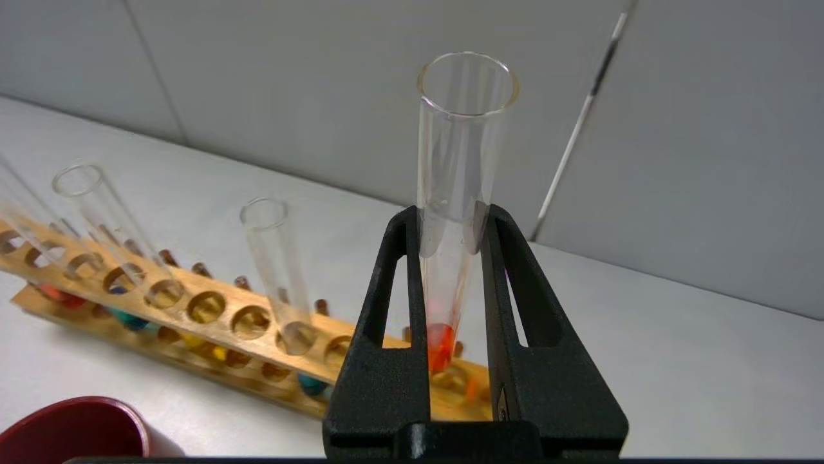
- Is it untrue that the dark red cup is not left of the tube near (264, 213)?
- yes
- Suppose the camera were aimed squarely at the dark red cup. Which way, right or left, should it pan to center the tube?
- right
